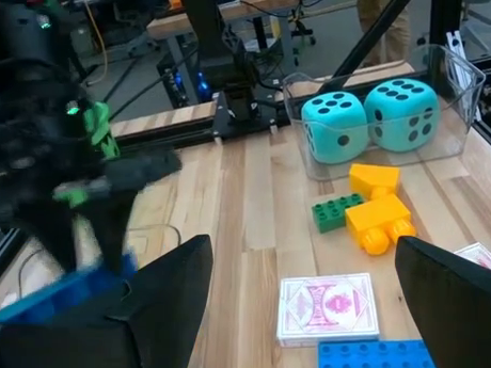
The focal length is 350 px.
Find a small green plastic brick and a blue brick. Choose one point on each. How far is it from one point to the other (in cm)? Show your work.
Small green plastic brick: at (330, 210), depth ≈ 42.9 cm
Blue brick: at (382, 361), depth ≈ 28.9 cm
Offset in the image plane ≈ 12.2 cm
Depth offset = 42.9 - 28.9 = 14.0 cm
Distance = √(offset in the image plane² + depth offset²) = √(12.2² + 14.0²) = 18.6 cm
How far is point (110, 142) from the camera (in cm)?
55.2
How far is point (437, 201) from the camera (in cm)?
43.1
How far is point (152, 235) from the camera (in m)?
0.492
